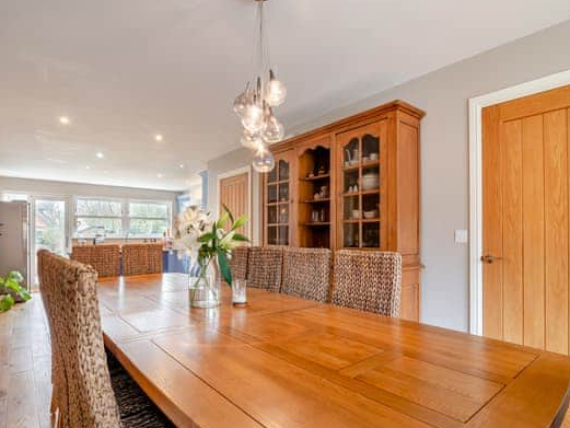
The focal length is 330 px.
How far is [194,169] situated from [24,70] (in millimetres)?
3868

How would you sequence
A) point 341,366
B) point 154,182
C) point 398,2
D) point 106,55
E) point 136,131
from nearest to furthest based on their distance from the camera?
point 341,366
point 398,2
point 106,55
point 136,131
point 154,182

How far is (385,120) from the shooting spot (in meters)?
2.62

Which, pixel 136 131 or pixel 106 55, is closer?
pixel 106 55

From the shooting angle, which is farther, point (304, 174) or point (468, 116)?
point (304, 174)

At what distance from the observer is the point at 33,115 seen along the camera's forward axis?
3429mm

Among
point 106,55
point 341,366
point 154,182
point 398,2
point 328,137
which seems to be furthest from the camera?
point 154,182

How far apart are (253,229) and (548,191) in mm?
3233

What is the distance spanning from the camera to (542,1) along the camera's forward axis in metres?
1.94

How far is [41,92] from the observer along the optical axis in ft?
9.48

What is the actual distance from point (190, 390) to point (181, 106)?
312 cm

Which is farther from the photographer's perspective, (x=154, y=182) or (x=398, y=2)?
(x=154, y=182)

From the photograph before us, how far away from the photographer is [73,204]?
299 inches

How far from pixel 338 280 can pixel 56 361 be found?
1.40m

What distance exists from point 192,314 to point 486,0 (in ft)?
7.48

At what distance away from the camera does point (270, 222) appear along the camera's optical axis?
148 inches

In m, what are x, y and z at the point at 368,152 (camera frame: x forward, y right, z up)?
(2.79, 0.69, 0.50)

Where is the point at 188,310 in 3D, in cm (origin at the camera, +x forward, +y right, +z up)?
(151, -46, -46)

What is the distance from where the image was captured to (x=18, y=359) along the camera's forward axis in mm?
2738

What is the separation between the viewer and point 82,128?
3.87 m

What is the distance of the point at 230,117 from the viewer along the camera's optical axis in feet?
12.1

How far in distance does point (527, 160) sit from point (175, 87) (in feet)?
8.95

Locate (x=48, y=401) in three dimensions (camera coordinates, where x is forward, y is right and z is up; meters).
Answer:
(2.07, -1.59, -1.26)
